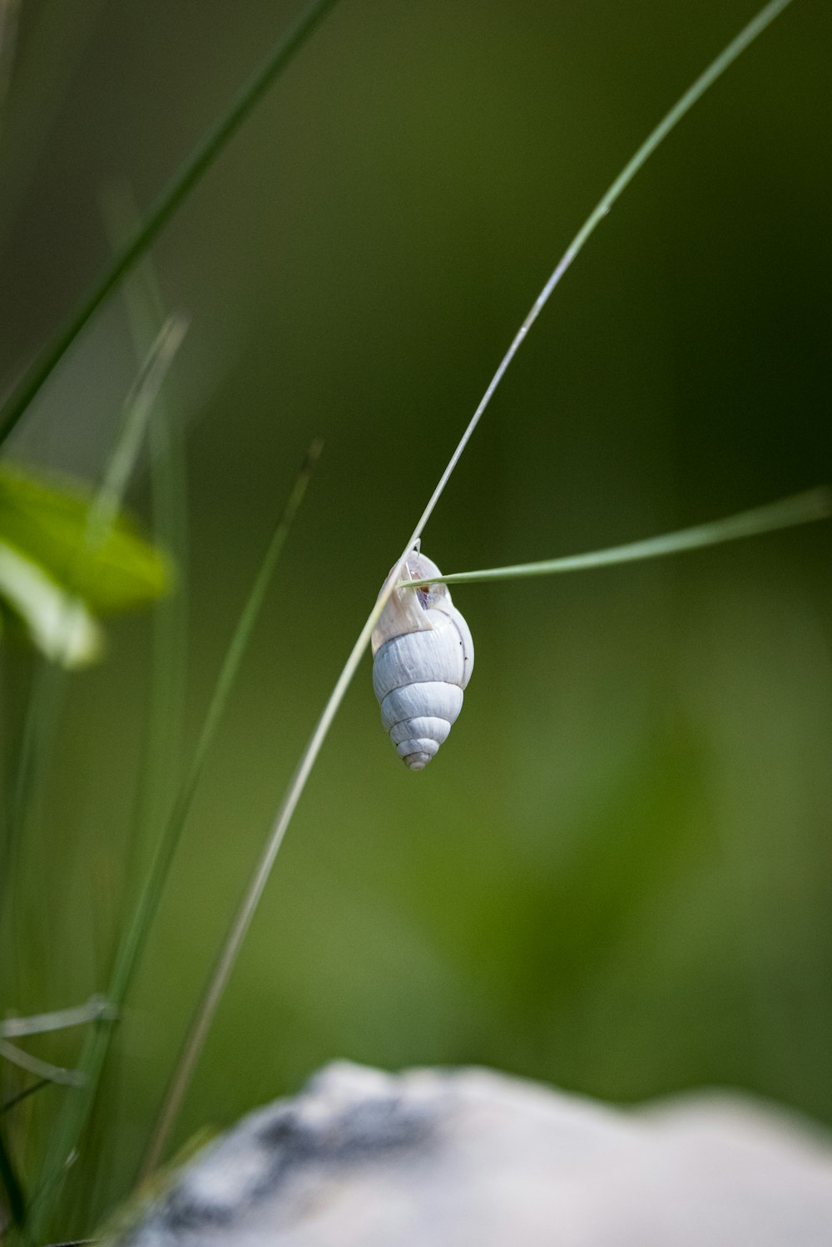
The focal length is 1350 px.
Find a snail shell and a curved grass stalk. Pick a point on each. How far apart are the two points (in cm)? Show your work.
Snail shell: pixel (419, 663), depth ≈ 11.9 cm
Curved grass stalk: pixel (162, 857), depth ≈ 13.4 cm
Gap in the image plane ≈ 3.2 cm
Depth gap = 13.4 - 11.9 = 1.5 cm
Straight-line distance = sqrt(gap in the image plane^2 + depth gap^2) = sqrt(3.2^2 + 1.5^2) = 3.5 cm
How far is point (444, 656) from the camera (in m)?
0.12
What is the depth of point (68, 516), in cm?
18.0
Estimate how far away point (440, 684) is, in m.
0.12
